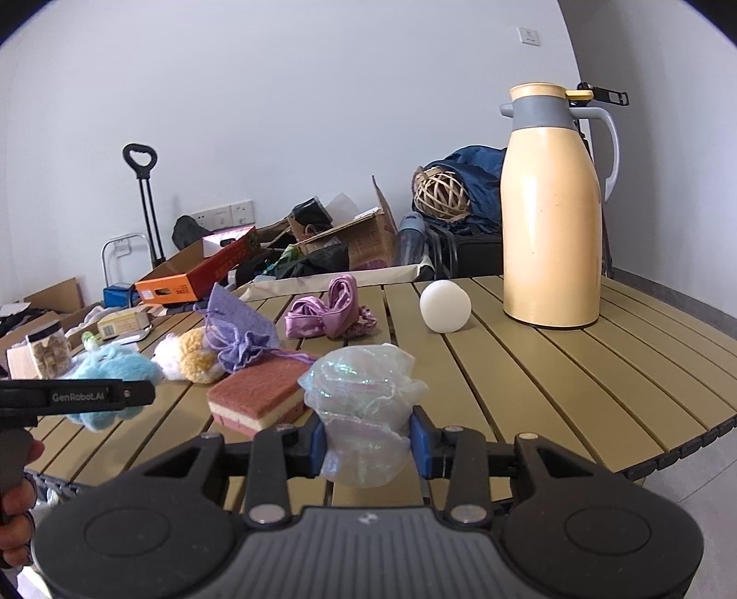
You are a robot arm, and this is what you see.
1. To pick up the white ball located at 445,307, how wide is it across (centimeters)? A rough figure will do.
6 cm
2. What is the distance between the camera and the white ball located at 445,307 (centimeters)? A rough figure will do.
40 cm
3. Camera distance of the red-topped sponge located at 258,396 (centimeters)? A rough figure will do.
25 cm
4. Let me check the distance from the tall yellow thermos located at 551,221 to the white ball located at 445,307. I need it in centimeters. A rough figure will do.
17 cm
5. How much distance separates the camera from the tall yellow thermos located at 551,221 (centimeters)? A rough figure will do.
35 cm
